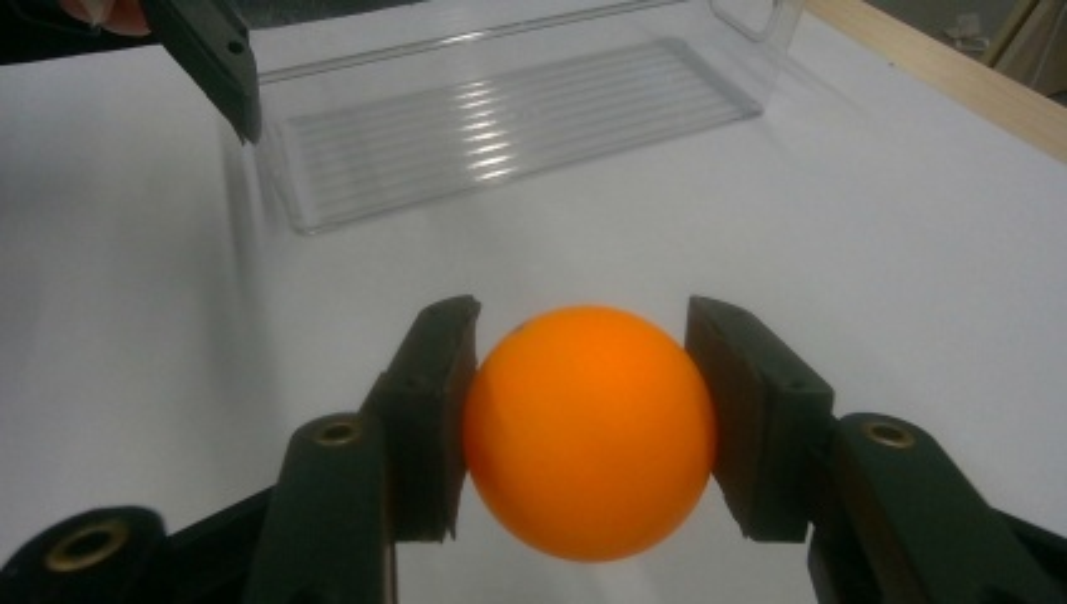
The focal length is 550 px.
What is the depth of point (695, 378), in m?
0.072
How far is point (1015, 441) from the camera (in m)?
0.183
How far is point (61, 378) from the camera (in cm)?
19.4
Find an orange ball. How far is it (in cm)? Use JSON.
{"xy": [590, 436], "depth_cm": 6.2}
